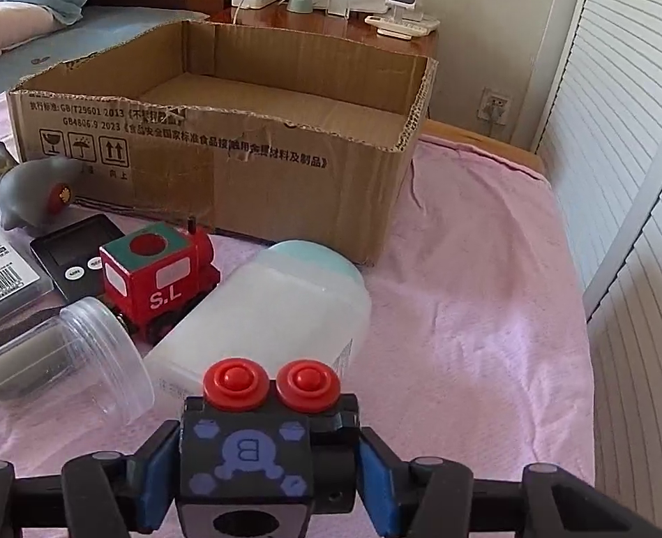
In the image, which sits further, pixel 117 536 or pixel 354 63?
pixel 354 63

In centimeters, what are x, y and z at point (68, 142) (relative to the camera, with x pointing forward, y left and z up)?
(29.0, 16.2, 8.3)

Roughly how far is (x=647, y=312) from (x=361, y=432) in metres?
0.530

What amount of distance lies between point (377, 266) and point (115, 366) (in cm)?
17.5

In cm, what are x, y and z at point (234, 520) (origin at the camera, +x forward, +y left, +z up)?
(11.2, 2.2, -6.0)

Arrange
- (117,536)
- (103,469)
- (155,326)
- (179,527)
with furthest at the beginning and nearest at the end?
(155,326)
(179,527)
(103,469)
(117,536)

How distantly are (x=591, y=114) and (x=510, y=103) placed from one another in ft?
1.387

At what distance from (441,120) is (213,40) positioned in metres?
1.039

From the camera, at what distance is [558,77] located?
1195 millimetres

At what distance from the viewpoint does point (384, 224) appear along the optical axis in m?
0.278

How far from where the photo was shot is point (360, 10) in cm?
113.8

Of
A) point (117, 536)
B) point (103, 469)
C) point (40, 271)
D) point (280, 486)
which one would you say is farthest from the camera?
point (40, 271)

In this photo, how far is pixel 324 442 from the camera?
0.126 m

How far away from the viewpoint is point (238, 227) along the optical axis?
0.987 ft

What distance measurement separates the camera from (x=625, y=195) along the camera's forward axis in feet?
2.353

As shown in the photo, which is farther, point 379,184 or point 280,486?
point 379,184

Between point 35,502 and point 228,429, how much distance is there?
0.053 meters

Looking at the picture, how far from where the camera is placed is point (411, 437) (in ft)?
0.719

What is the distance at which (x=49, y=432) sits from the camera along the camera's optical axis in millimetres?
186

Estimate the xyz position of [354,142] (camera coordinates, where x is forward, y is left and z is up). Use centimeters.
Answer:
(25.4, -1.2, 6.3)

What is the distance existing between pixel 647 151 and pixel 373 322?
0.630 metres

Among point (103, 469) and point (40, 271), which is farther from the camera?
point (40, 271)

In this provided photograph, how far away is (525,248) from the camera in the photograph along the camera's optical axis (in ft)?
1.141
